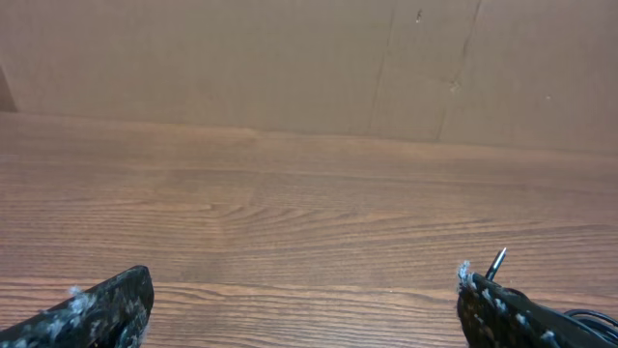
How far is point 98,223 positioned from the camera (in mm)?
349

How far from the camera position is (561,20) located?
1.777 feet

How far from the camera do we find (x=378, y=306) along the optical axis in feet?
0.944

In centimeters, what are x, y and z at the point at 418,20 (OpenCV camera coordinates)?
(18.6, -26.3, 53.4)

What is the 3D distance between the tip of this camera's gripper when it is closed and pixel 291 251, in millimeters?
250

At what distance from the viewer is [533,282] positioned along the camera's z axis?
0.329 metres

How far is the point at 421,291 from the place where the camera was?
307 millimetres

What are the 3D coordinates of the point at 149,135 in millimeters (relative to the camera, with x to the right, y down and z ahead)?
(-282, -68, 549)

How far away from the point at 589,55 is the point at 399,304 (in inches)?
24.24

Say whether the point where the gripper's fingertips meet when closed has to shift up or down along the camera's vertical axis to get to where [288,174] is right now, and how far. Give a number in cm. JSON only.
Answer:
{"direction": "up", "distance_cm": 3.4}

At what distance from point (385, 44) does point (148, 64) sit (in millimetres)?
423

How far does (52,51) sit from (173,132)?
24.4 centimetres

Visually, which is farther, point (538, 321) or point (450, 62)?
point (450, 62)

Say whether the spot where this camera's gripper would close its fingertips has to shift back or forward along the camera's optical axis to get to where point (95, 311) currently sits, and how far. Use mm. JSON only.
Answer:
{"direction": "back", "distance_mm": 25}

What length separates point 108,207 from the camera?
37.5 centimetres

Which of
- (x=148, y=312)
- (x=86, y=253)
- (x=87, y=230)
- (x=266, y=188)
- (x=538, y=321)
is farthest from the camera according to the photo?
(x=266, y=188)

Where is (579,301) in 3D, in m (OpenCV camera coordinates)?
(0.272, 0.128, 0.313)

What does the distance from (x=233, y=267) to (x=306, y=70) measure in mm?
385

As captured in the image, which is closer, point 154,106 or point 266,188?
point 266,188

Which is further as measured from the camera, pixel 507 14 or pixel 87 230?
pixel 507 14

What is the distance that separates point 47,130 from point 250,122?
0.347 metres

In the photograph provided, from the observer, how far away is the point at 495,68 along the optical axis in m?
0.577

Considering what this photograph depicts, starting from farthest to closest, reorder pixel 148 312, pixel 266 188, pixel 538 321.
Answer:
pixel 266 188 → pixel 148 312 → pixel 538 321

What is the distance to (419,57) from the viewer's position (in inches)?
22.19

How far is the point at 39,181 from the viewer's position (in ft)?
1.332

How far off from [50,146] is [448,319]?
0.598m

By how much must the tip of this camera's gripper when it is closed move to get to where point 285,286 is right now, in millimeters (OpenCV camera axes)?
(-22, 73, 203)
